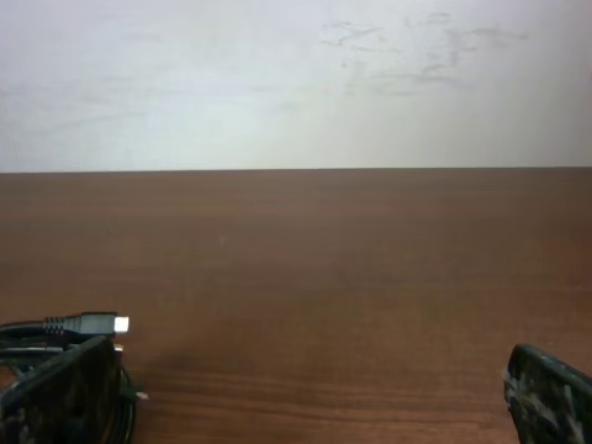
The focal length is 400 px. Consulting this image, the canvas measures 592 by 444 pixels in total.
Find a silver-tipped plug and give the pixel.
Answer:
(106, 323)

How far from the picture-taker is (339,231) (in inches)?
18.62

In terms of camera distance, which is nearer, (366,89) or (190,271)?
(190,271)

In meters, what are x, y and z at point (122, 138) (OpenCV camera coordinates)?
(-0.276, -0.133, 0.651)

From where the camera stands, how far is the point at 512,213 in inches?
18.87

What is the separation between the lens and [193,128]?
63.0cm

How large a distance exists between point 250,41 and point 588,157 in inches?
20.67

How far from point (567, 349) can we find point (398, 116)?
1.269 feet

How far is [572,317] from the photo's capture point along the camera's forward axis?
326mm

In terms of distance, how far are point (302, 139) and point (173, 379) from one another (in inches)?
16.15

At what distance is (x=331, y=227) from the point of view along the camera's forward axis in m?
0.48

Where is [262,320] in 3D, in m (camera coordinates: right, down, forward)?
(-0.029, 0.086, 0.354)

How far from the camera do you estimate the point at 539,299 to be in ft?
1.14

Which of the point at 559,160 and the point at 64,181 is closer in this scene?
the point at 559,160

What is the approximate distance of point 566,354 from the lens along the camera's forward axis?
29.5cm

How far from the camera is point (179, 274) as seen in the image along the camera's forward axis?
422 millimetres

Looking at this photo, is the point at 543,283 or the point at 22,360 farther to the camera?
the point at 543,283

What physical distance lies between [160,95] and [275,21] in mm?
205
